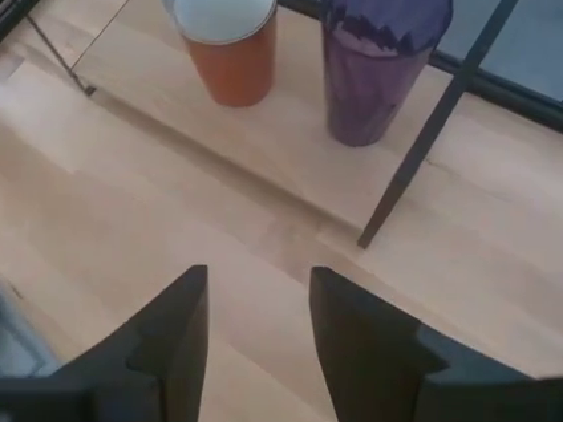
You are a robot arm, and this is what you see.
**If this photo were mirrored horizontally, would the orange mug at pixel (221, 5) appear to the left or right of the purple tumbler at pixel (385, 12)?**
right

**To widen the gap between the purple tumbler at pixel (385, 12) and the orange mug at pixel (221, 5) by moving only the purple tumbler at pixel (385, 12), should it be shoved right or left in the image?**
right

